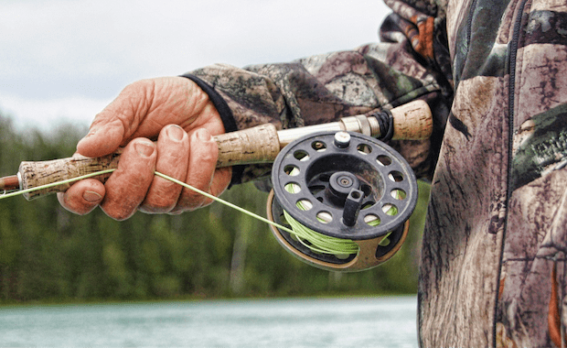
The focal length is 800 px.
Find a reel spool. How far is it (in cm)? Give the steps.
Pixel: (342, 201)
Edges: (272, 182), (408, 217)
Size in pixels = sqrt((408 - 272)^2 + (217 - 182)^2) = 140 px
Real size ≈ 8.6 cm
Distance from the camera = focal length * real size / size in pixels = 800 * 8.6 / 140 = 49.1 cm
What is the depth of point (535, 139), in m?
0.40
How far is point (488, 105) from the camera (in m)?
0.43
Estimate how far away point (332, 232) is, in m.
0.46
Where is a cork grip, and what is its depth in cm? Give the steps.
Pixel: (228, 148)
Edges: (23, 178), (429, 119)
Size in pixels = sqrt((429 - 23)^2 + (178 - 119)^2) = 410 px
Real size ≈ 27.2 cm
Distance from the camera = focal length * real size / size in pixels = 800 * 27.2 / 410 = 53.1 cm
